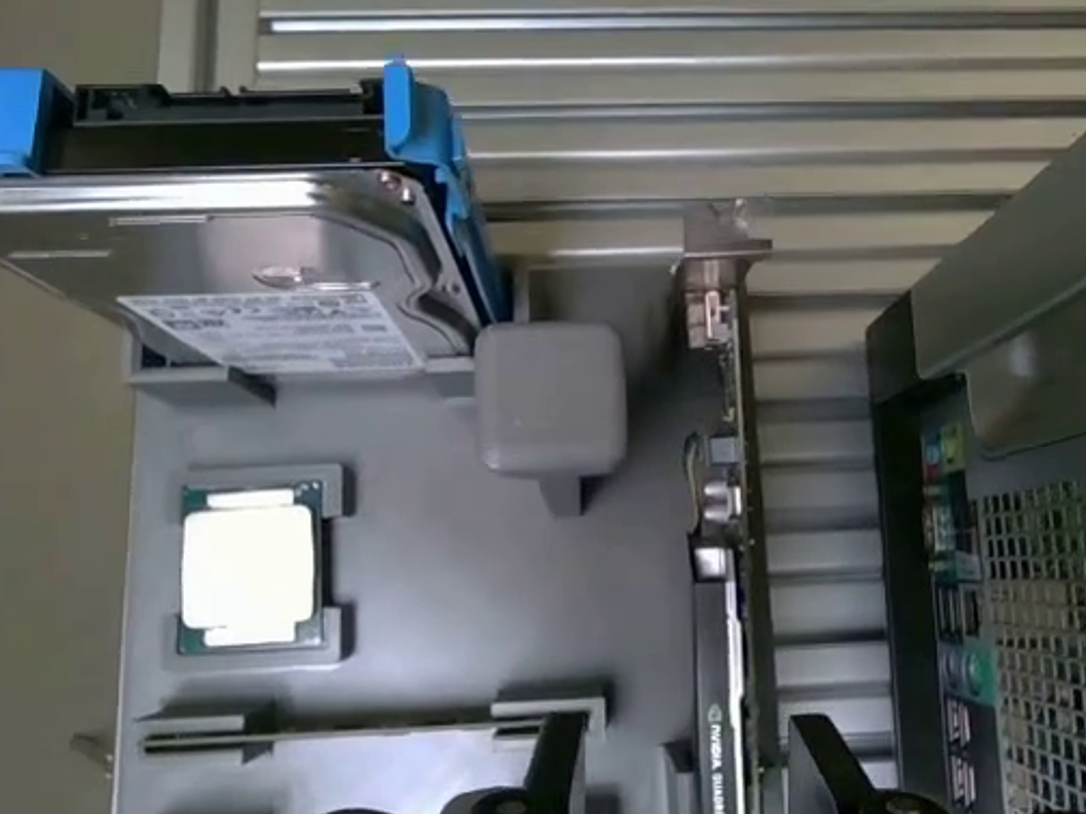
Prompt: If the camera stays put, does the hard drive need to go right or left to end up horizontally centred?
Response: right

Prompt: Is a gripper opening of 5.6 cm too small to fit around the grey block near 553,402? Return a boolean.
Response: False

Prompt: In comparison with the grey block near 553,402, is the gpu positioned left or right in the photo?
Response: right

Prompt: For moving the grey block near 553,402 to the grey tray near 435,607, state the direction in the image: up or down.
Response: down

